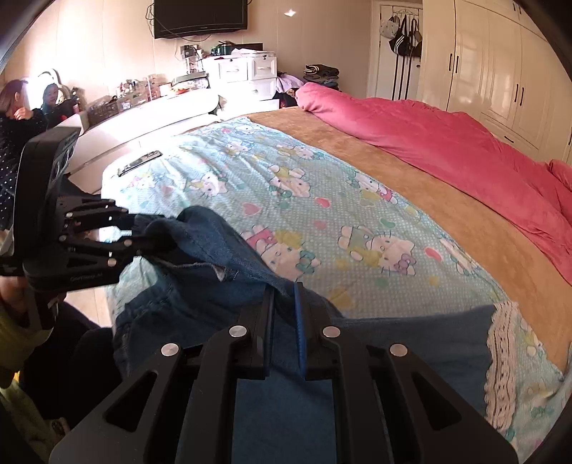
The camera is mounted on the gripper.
Work out how far the phone at <139, 162> is from point <161, 101>.
=> 855 millimeters.
Work out how far point <270, 82> is from point <366, 100>.
=> 1120 millimeters.
Work out how far point <248, 236> is from point <380, 238>.
=> 211 millimeters.
Work out how far point <422, 76> is from point <248, 218>.
=> 2650 millimeters.
Say the depth of point <248, 236>.
=> 337 millimeters.
Can you tell how far the phone at <139, 162> is from the camera?
=> 557 millimeters.
